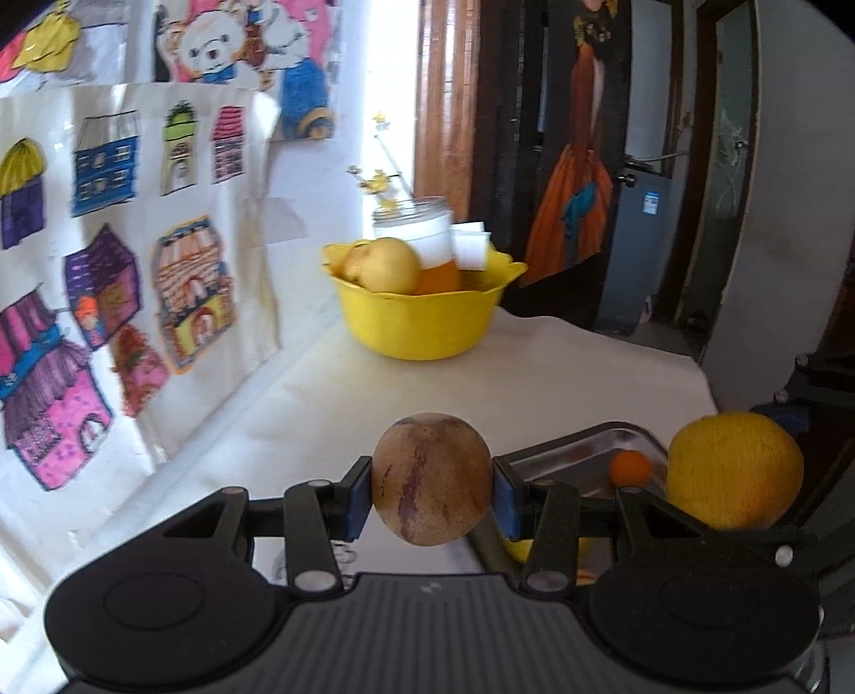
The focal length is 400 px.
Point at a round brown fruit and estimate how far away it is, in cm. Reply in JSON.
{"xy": [432, 478], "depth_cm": 12.7}
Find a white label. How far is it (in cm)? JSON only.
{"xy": [417, 235], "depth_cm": 35.7}
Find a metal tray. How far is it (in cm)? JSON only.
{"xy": [577, 454], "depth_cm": 30.8}
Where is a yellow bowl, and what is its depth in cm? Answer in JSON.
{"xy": [421, 320], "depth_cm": 36.5}
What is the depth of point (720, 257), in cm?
170.8
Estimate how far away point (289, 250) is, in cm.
37.3
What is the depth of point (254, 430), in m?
0.322
